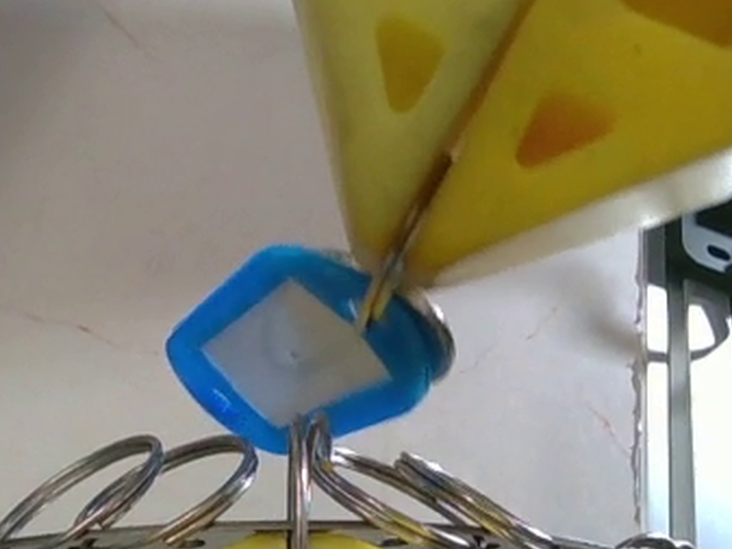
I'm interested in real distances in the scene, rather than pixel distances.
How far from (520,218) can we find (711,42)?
0.019 m

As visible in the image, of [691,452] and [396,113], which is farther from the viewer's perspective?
[691,452]

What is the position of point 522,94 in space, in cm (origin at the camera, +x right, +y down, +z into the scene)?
(1.1, -1.2, 6.0)

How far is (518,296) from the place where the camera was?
327 mm

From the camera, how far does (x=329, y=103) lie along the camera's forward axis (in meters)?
0.064

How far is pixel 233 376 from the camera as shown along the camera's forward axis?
106mm

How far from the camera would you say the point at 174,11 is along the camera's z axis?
0.345m

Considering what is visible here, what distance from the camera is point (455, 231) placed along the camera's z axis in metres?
0.063

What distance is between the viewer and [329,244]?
0.310 meters

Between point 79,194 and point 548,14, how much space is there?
0.252 m

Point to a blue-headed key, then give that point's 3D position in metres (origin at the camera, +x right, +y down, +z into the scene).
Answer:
[296,350], at (-0.008, 0.009, 0.101)

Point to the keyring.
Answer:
(135, 498)

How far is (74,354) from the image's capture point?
255mm

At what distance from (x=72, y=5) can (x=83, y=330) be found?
14.4 cm

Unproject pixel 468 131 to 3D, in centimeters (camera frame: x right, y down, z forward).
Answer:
(0.7, -1.0, 6.1)

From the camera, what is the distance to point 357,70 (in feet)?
0.204

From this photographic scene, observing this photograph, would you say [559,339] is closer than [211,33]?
Yes

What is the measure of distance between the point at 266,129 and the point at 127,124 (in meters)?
0.053

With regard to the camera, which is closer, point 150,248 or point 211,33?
point 150,248
